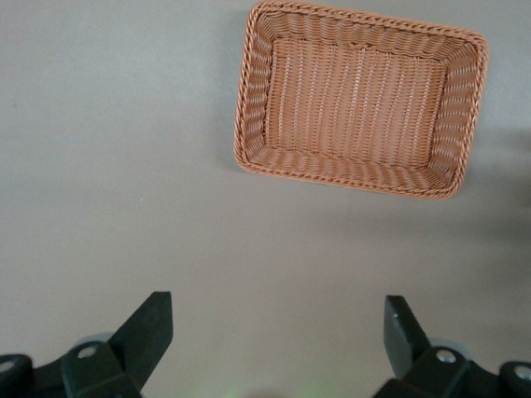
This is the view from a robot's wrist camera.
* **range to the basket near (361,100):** 57.5 centimetres
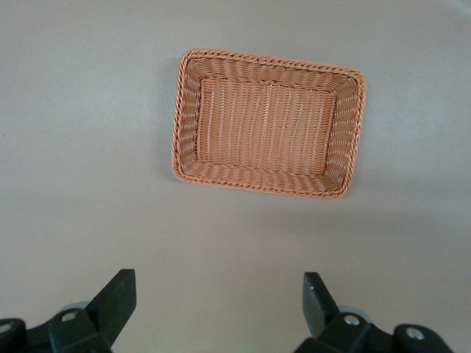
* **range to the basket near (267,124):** 58.6 centimetres
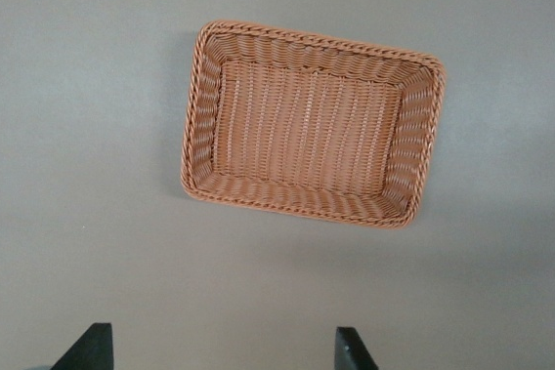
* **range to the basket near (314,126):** 58.1 centimetres
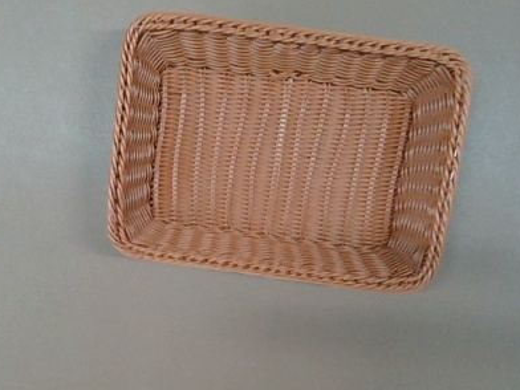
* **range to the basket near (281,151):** 57.2 centimetres
